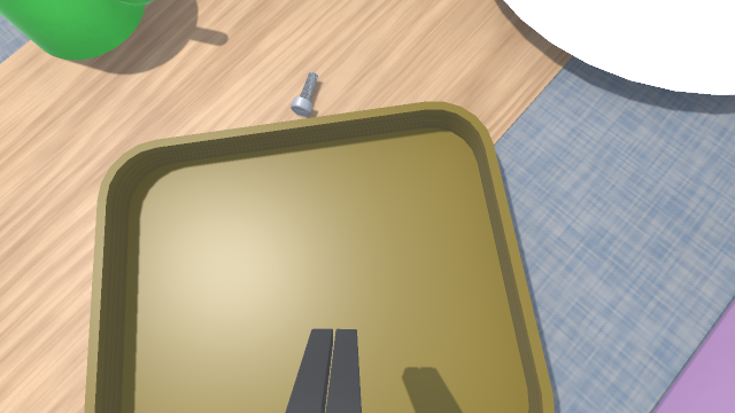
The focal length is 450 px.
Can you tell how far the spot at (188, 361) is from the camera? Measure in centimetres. 21.7 cm
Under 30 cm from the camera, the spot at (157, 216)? Yes
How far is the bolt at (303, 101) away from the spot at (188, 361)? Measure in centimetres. 14.7 cm
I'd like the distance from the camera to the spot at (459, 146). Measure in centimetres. 24.4 cm
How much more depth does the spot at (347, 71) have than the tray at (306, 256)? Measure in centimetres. 3.6 cm
